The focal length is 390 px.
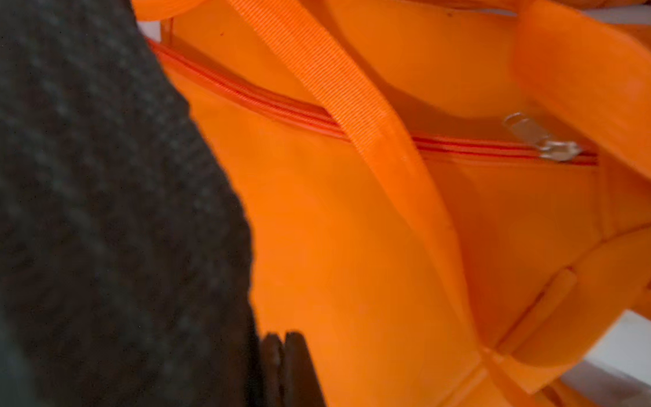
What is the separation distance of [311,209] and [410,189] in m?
0.050

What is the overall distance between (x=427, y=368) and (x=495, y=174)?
75 mm

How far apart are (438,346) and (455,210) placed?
0.049 meters

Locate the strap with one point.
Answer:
(75, 165)

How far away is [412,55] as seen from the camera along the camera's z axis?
0.609ft

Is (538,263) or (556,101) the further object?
(538,263)

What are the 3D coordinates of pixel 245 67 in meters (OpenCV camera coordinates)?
(-0.046, -0.072, 0.209)

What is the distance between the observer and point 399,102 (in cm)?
18.8

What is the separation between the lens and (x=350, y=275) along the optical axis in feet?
0.594

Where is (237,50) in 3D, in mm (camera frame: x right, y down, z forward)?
(-51, -82, 208)

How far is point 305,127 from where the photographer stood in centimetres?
19.9

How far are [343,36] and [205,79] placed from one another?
7.7cm

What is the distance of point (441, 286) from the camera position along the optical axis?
160 millimetres

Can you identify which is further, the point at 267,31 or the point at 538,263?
the point at 267,31

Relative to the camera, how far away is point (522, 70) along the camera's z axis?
13.4cm

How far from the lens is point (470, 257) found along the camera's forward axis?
15.1 cm

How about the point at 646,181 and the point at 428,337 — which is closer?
the point at 646,181

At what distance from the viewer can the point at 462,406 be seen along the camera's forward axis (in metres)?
0.167
